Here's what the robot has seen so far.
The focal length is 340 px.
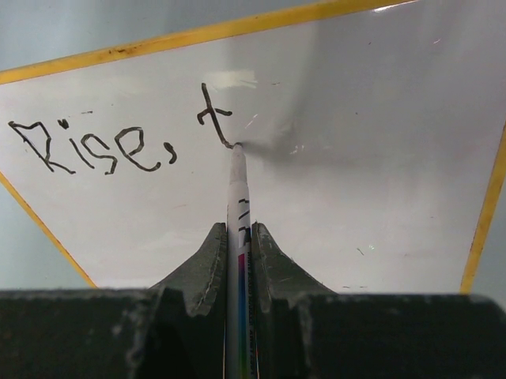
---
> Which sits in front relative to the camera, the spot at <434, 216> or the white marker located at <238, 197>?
The white marker located at <238, 197>.
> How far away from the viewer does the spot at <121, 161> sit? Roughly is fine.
197 mm.
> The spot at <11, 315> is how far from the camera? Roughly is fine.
32 mm.
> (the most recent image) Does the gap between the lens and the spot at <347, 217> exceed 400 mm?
No.
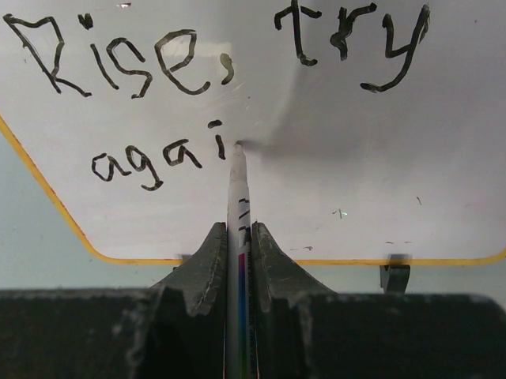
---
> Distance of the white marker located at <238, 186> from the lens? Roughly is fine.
155 mm.
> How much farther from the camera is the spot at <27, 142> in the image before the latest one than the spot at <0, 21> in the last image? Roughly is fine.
56 mm.
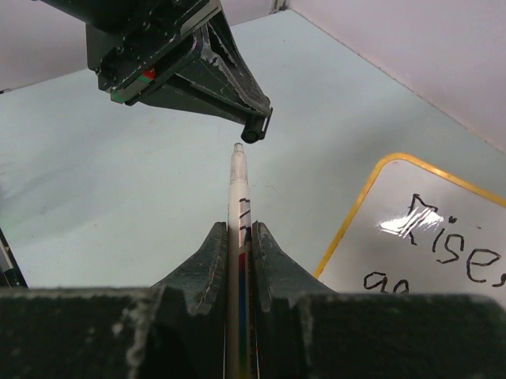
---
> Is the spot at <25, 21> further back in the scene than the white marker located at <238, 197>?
Yes.
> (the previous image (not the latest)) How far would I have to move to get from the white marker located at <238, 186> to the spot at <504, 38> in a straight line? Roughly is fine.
121 mm.
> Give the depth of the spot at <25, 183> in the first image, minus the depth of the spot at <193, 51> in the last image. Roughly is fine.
68 mm.
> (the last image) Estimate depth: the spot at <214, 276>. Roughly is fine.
87 mm.
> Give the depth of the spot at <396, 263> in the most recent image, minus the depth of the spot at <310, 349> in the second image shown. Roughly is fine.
270 mm.
